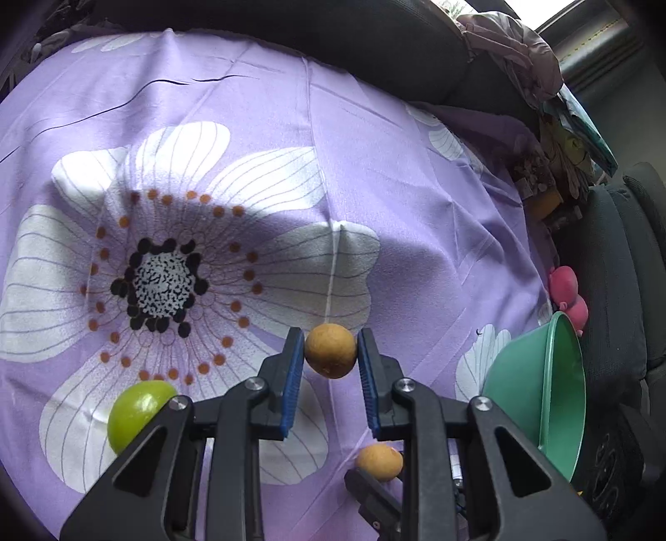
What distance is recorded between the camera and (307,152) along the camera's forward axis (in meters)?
0.164

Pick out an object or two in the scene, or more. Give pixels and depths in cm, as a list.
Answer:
- purple cloth (375, 167): 22.5 cm

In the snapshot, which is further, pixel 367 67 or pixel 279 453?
pixel 367 67

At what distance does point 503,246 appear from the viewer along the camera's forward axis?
0.285 m

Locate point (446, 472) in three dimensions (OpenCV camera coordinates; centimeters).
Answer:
(2.7, 4.7, 4.2)

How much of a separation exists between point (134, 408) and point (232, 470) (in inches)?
2.34

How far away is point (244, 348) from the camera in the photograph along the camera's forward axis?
0.390 feet

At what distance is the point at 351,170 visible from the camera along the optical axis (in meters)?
0.197

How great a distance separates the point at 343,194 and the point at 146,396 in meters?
0.156

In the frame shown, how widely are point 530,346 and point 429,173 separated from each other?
0.213 metres

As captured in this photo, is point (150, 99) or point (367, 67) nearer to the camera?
point (150, 99)

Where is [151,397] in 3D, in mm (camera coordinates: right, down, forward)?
(-74, 51, 74)

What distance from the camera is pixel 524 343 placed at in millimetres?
171

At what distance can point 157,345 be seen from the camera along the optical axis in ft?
0.324

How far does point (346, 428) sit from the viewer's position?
129 millimetres

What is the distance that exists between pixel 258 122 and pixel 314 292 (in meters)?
0.143

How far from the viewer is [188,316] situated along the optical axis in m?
0.110

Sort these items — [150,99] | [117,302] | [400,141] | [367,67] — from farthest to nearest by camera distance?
[367,67] → [400,141] → [150,99] → [117,302]
